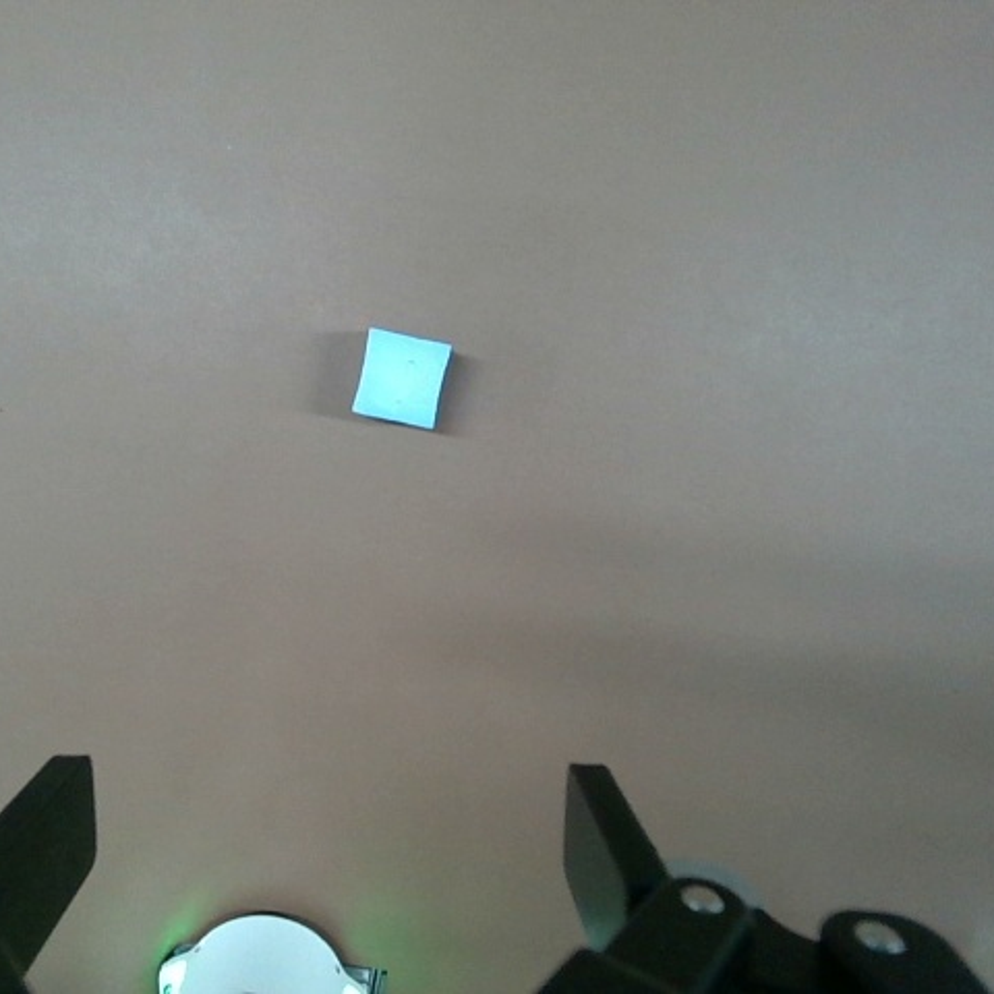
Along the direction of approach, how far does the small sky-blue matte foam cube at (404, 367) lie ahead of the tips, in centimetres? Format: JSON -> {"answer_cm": 42.5}
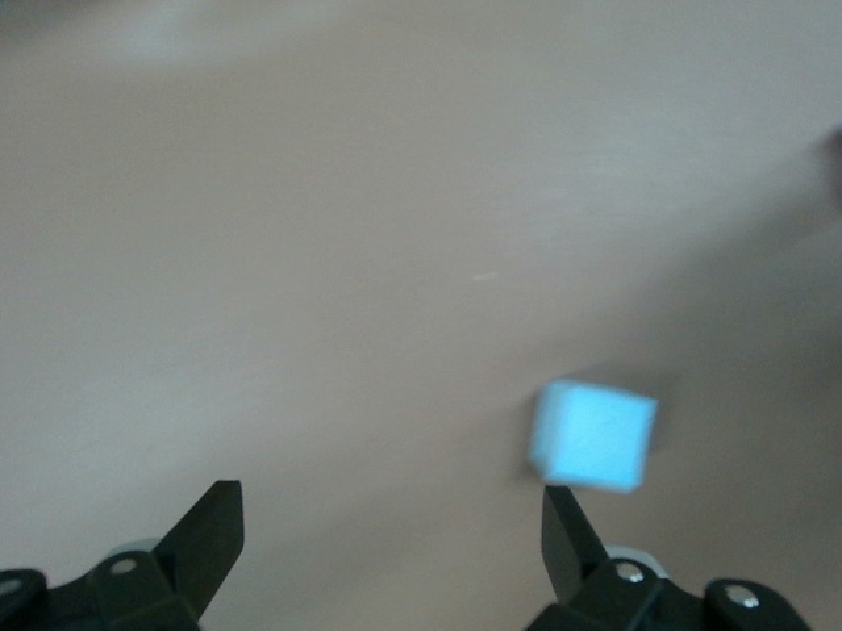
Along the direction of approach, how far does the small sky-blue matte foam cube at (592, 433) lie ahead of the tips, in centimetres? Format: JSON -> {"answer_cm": 18.2}
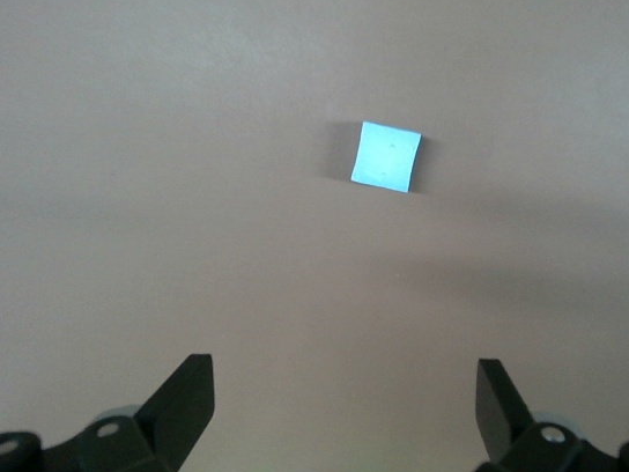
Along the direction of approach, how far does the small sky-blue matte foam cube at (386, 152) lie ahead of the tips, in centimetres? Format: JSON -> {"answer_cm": 30.3}
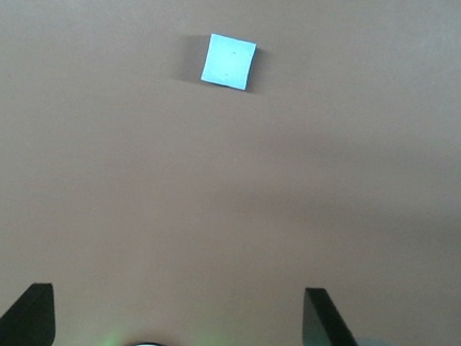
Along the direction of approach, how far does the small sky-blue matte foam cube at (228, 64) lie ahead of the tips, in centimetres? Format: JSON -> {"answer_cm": 40.8}
